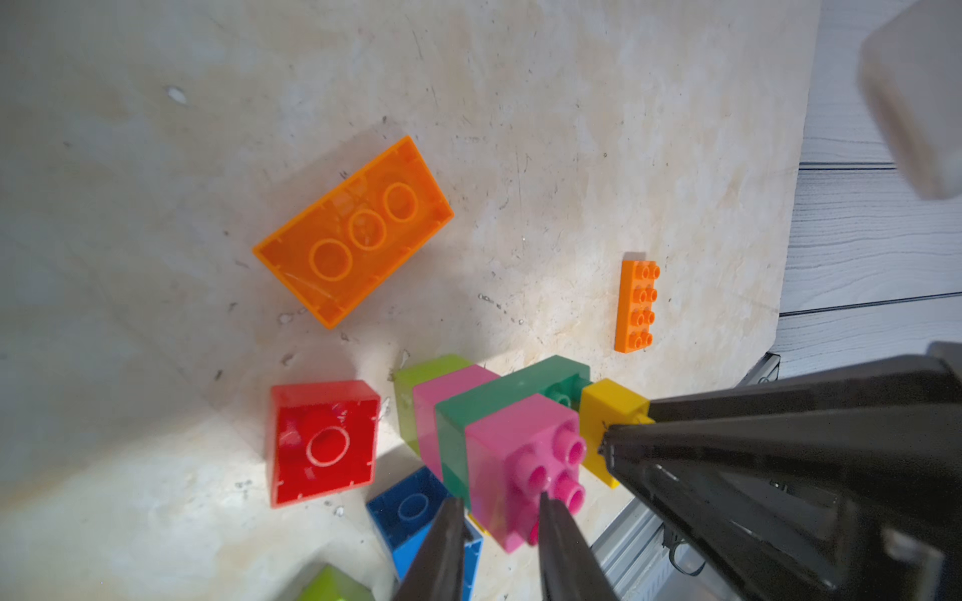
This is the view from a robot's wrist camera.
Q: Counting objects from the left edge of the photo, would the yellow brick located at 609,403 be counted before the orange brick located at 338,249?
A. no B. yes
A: A
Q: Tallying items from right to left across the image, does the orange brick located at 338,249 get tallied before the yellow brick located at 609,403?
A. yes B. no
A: B
